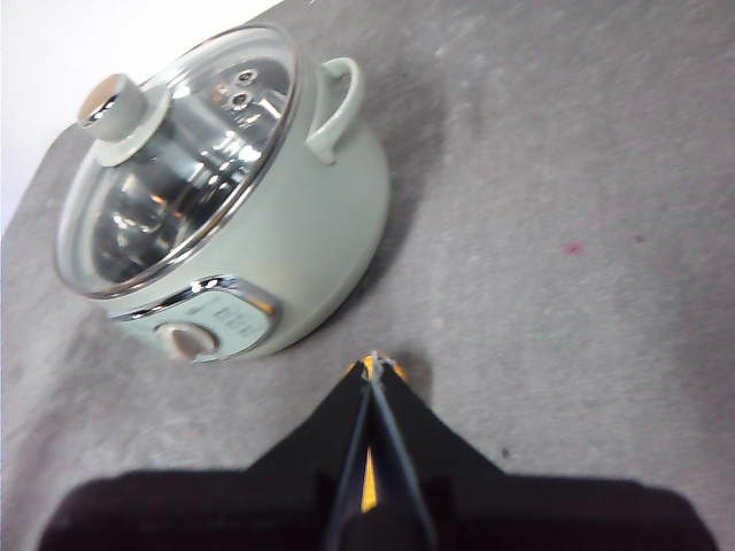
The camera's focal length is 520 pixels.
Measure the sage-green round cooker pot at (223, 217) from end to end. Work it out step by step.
Actual size ≈ 24.7 cm
Endpoints: (198, 361), (257, 26)
Size in pixels = √((257 - 198)² + (361 - 26)²) = 340 px
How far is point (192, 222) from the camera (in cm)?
43.0
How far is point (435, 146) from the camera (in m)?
0.440
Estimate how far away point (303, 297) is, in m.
0.357
